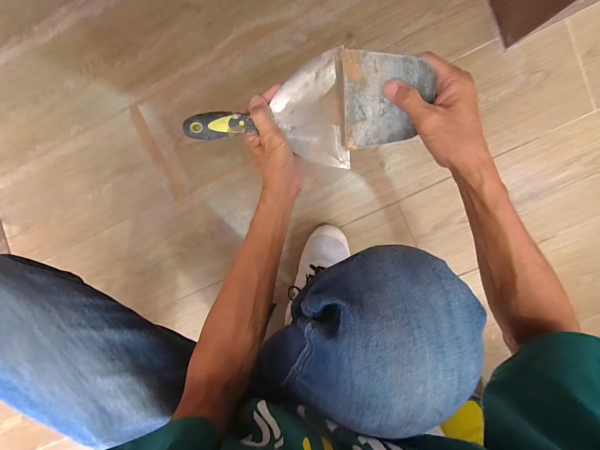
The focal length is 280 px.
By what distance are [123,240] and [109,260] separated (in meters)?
0.055

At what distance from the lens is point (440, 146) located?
0.290 meters

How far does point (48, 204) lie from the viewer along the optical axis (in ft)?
2.017

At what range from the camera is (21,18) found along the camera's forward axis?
568 millimetres

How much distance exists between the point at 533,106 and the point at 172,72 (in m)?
0.706

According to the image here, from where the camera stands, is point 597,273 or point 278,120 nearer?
point 278,120

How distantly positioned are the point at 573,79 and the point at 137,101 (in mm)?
846

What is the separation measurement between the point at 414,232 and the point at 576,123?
365 millimetres

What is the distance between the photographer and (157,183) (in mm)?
597

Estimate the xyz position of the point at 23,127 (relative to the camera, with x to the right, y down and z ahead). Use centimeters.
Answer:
(-58.6, -20.6, 59.5)

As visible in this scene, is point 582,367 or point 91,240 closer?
point 582,367

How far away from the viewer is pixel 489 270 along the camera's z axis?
338 millimetres

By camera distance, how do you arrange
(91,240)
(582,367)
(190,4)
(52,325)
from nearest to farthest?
(582,367) < (52,325) < (190,4) < (91,240)

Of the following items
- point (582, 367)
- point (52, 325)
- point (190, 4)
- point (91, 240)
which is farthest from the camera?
point (91, 240)

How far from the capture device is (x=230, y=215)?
60.7 centimetres

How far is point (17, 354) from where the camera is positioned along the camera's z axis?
11.46 inches

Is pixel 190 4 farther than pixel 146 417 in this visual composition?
Yes

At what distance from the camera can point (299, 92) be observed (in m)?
0.352

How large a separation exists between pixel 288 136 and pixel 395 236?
0.342 metres

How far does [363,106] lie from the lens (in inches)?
12.97

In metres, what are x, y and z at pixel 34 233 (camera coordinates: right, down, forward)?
(-0.591, 0.018, 0.625)

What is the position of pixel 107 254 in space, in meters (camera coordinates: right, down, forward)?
(-0.430, 0.065, 0.627)

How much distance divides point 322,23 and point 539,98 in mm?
435
